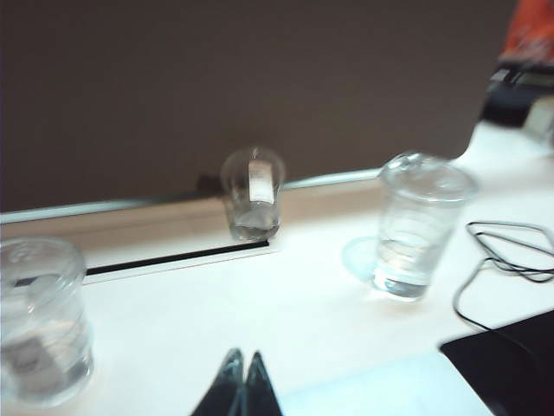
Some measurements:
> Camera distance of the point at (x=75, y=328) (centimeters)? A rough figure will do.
31 cm.
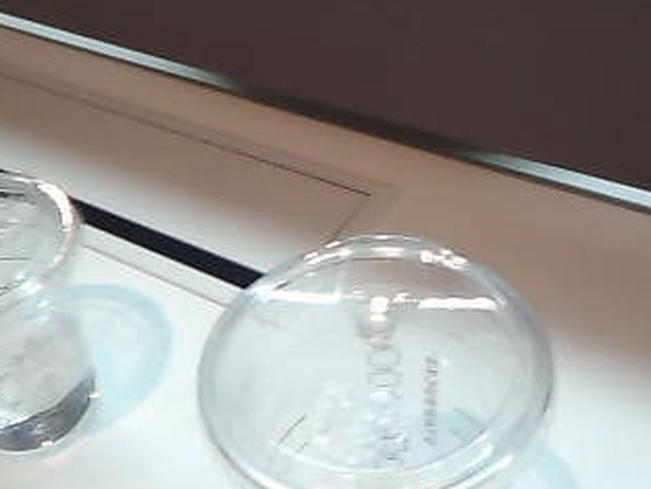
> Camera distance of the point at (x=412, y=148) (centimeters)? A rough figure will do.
56 cm.
